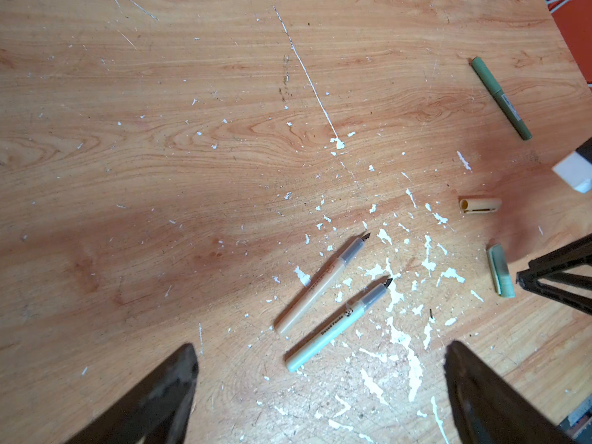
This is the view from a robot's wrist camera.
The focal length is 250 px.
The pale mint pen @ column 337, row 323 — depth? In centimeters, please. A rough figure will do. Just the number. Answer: 22
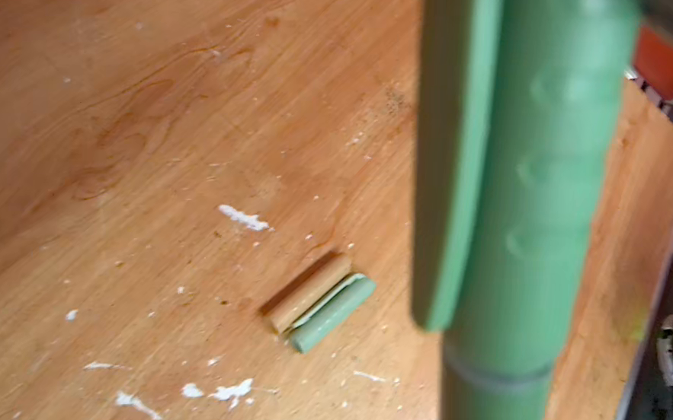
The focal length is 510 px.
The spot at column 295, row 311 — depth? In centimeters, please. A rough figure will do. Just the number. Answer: 31
